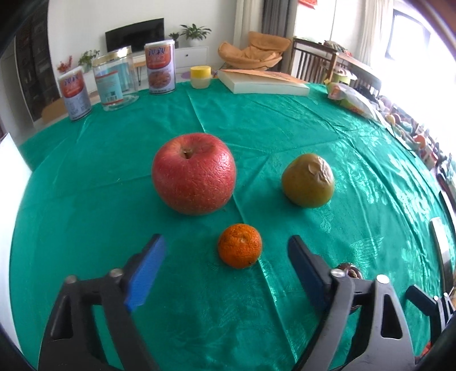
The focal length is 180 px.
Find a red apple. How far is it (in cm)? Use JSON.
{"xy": [194, 174], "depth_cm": 10.7}
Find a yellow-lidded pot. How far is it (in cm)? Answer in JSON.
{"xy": [201, 76], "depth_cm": 32.2}
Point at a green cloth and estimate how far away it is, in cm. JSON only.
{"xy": [114, 177], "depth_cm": 17.0}
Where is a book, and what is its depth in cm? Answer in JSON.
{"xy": [262, 84], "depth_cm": 32.8}
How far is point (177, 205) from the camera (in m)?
0.12
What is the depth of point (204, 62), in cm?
209.4
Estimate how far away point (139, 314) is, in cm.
9.1
